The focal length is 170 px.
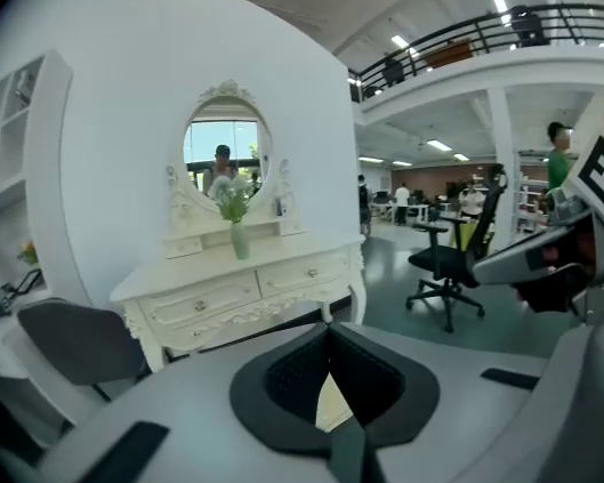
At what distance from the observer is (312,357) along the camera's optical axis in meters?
0.08

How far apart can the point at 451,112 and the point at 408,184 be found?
9.598 feet

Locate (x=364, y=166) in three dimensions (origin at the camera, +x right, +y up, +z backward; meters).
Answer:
(1.845, 2.289, -4.707)

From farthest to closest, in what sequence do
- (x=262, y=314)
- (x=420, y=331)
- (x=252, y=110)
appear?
(x=420, y=331), (x=252, y=110), (x=262, y=314)

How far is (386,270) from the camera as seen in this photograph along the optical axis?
2.08m

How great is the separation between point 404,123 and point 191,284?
499.2cm

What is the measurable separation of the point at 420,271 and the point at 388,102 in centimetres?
309.4

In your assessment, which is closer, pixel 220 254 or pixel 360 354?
pixel 360 354

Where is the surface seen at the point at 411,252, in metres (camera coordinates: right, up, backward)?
(1.865, -0.198, -2.586)

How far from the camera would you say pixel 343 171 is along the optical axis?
3.846 ft

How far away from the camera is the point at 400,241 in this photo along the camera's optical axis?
10.932 ft

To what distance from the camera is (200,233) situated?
2.355ft

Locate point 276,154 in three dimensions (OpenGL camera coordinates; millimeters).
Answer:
(-148, 484, -909)

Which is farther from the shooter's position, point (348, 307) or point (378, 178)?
point (378, 178)

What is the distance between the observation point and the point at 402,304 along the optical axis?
1342 millimetres

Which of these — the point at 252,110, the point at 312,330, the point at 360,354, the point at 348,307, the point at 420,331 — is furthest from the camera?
the point at 348,307

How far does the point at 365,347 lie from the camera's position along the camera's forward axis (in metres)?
0.07

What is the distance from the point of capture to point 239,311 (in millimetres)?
577

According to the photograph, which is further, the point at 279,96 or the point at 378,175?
the point at 378,175

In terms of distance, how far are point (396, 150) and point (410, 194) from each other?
1565 mm

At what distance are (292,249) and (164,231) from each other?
63.4 centimetres

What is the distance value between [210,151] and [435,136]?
5.66 m

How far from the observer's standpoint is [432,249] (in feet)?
3.26
